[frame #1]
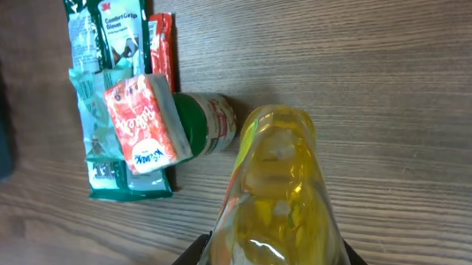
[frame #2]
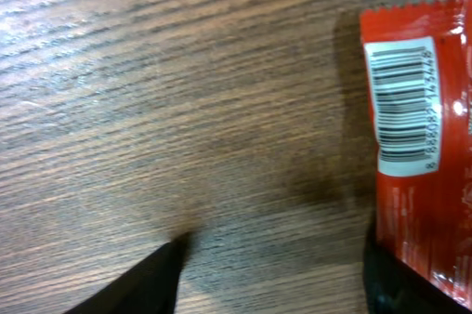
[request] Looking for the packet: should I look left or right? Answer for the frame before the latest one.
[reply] left
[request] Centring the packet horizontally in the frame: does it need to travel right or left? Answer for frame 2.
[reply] left
